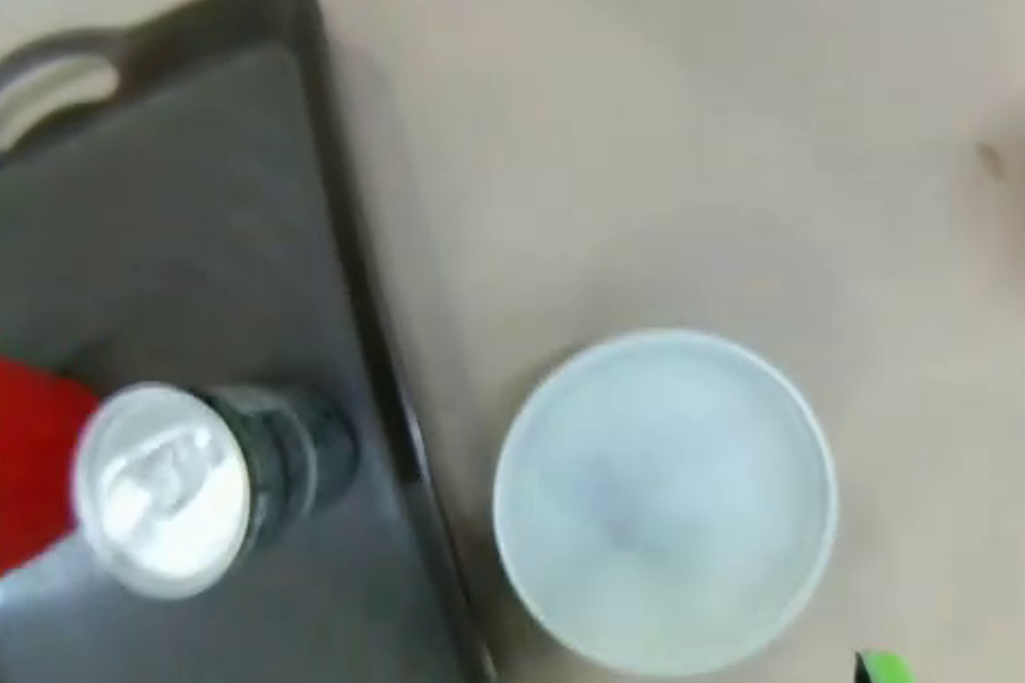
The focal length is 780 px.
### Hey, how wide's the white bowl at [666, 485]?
4.4 in wide.

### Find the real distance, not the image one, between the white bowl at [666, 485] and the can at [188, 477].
Somewhere around 7.0 in.

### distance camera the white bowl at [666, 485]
11.7 in or so.

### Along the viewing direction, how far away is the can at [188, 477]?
Approximately 6.9 in.

